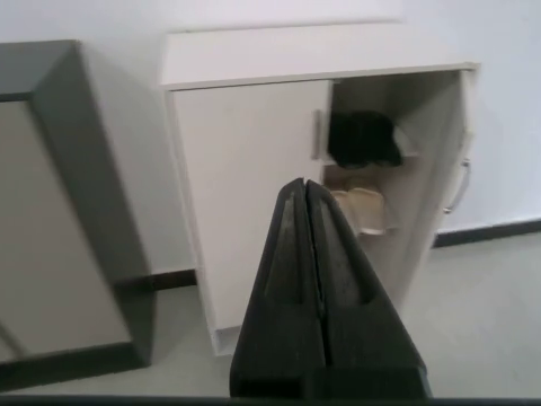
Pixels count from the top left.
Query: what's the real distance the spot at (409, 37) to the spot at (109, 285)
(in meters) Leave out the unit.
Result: 0.745
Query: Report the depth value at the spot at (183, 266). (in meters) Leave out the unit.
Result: 1.136
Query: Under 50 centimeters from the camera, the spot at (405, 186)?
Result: no
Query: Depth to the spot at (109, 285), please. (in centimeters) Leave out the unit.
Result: 75.6
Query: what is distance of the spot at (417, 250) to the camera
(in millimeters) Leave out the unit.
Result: 820
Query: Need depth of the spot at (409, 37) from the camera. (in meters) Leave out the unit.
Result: 0.687
